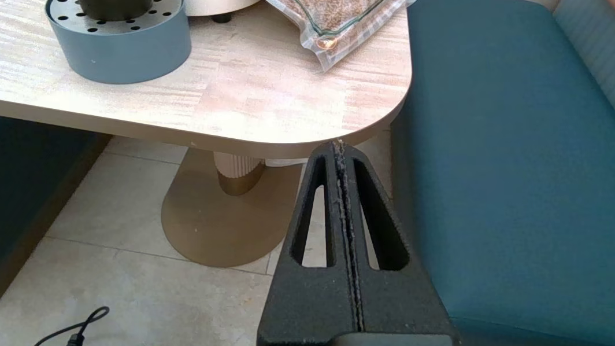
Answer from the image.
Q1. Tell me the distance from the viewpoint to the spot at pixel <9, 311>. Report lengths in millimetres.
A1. about 865 mm

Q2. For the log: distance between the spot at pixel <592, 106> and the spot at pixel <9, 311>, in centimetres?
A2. about 145.0 cm

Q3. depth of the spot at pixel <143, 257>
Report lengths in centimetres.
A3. about 97.7 cm

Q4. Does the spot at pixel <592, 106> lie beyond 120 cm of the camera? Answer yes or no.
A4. no

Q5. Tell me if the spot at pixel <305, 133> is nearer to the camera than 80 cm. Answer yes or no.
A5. yes

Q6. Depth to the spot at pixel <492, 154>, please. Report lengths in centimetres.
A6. about 73.5 cm

